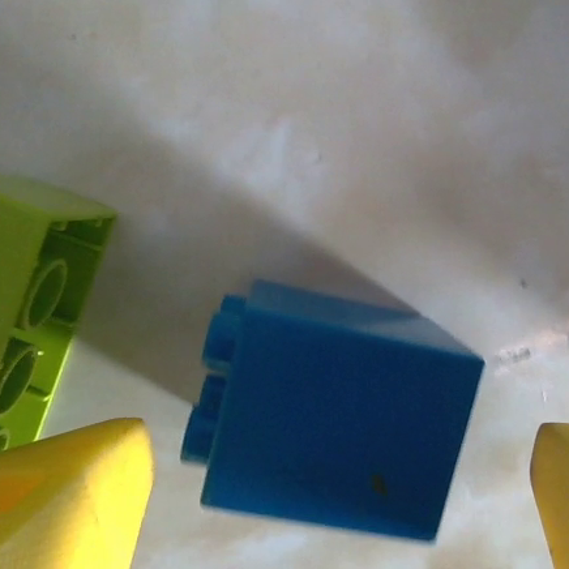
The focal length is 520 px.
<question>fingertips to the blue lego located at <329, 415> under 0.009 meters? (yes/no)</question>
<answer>no</answer>
